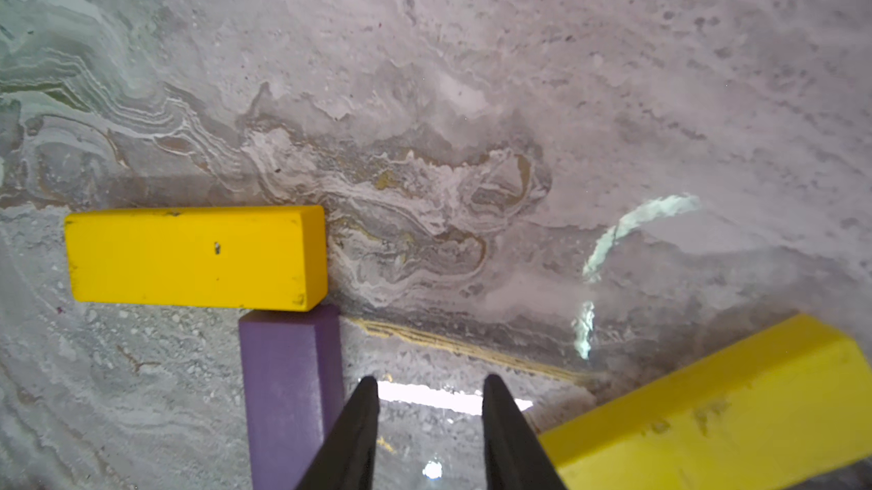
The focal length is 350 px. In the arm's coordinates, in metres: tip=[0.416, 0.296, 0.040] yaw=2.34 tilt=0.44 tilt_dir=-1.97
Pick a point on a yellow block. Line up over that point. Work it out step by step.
Yellow block: at (225, 257)
Spot straight below the gripper: (440, 354)
Gap right in the picture ≈ -0.068 m
Gap up in the picture ≈ 0.032 m
Picture right, in the arm's axes = (cos(yaw), sin(yaw)) = (cos(2.34), sin(2.34)) = (-0.696, 0.718)
Picture up, in the arm's axes = (-sin(yaw), cos(yaw)) = (-0.718, -0.696)
Move = gap right · picture right + gap up · picture up = -0.068 · (-0.696, 0.718) + 0.032 · (-0.718, -0.696) = (0.024, -0.071) m
Goal = tip + move = (0.416, 0.296) + (0.024, -0.071) = (0.440, 0.225) m
Distance to move = √(0.024² + (-0.071)²) = 0.075 m
Already lined up (within 0.02 m)? 0.075 ≥ 0.02, so no
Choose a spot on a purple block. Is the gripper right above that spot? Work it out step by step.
Purple block: at (290, 343)
Spot straight below the gripper: (440, 354)
Gap right in the picture ≈ -0.046 m
Gap up in the picture ≈ 0.007 m
Picture right, in the arm's axes = (cos(yaw), sin(yaw)) = (cos(2.34), sin(2.34)) = (-0.696, 0.718)
Picture up, in the arm's axes = (-sin(yaw), cos(yaw)) = (-0.718, -0.696)
Move = gap right · picture right + gap up · picture up = -0.046 · (-0.696, 0.718) + 0.007 · (-0.718, -0.696) = (0.027, -0.038) m
Goal = tip + move = (0.416, 0.296) + (0.027, -0.038) = (0.443, 0.258) m
Distance to move = √(0.027² + (-0.038)²) = 0.047 m
Lined up (within 0.02 m)? 0.047 ≥ 0.02, so no
